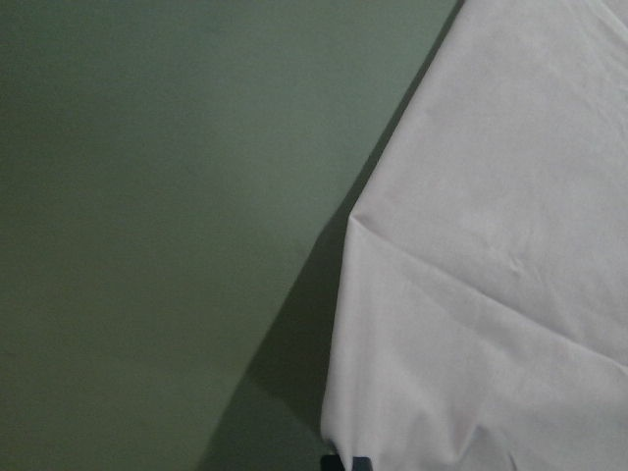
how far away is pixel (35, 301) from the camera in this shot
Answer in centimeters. around 19.5 cm
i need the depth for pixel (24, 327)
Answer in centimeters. around 19.4 cm
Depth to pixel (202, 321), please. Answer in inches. around 8.0 in
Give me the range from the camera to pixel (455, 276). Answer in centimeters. around 21.6 cm
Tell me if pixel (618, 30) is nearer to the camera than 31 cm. yes
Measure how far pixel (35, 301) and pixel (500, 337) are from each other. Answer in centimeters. around 21.0 cm
